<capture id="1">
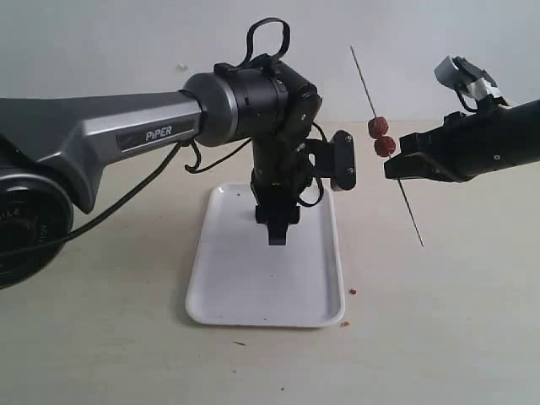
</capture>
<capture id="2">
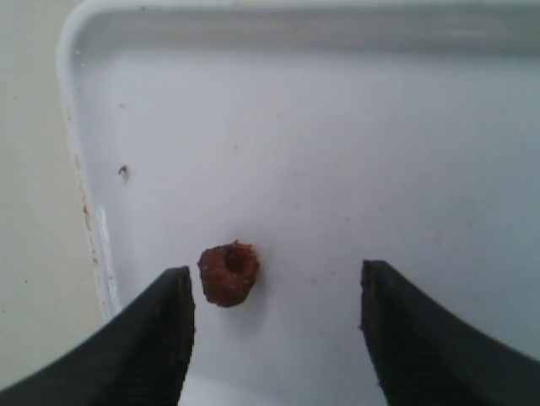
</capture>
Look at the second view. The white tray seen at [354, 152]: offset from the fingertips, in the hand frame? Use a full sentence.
In the end effector's own frame, reaching the white tray seen at [354, 152] takes a move of 28 mm to the right, 32 mm up and 36 mm forward.

